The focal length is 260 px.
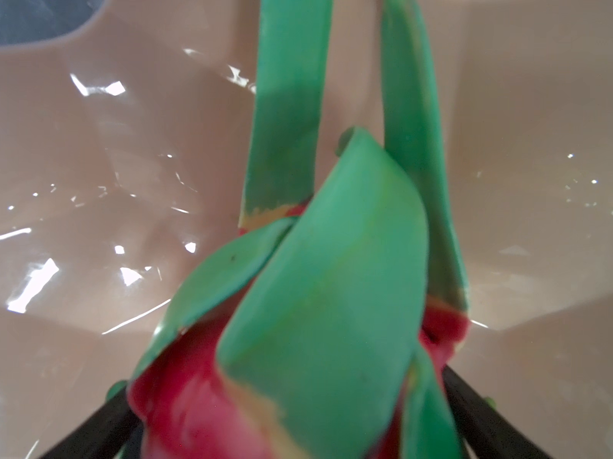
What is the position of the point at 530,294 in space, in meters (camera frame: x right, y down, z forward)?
(0.111, 0.030, 0.137)

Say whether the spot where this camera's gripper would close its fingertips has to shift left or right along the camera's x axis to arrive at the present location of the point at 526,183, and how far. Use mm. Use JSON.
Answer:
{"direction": "right", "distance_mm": 102}

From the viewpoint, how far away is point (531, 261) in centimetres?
13.0

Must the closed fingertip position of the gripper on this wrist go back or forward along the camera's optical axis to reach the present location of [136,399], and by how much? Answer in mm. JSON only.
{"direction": "back", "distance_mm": 37}

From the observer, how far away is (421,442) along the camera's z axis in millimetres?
61

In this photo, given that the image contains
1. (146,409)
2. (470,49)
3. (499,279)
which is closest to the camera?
(146,409)

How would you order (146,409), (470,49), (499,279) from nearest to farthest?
(146,409) → (470,49) → (499,279)

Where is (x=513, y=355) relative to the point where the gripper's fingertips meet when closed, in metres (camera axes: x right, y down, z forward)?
(0.118, 0.016, 0.053)

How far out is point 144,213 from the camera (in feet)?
0.349

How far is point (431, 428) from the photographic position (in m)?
0.064

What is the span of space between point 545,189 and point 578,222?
0.074 feet

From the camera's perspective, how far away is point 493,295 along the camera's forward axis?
0.454ft

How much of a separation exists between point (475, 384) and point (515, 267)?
0.070 m

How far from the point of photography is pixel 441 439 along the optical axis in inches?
2.54

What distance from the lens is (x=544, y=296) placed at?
0.448 feet

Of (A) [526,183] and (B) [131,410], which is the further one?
(A) [526,183]

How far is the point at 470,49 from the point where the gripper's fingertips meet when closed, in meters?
0.132

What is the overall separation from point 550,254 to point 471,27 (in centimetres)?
10.2

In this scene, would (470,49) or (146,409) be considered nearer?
(146,409)

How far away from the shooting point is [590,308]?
13.7cm

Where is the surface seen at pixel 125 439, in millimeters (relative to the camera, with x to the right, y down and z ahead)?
(-48, 52, 67)

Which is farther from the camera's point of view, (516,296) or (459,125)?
(516,296)

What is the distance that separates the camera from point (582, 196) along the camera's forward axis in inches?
4.67

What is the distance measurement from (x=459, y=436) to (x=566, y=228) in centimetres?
10.7

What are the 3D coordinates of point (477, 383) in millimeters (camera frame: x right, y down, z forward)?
(97, 82, 156)

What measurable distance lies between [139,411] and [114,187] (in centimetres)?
7.9
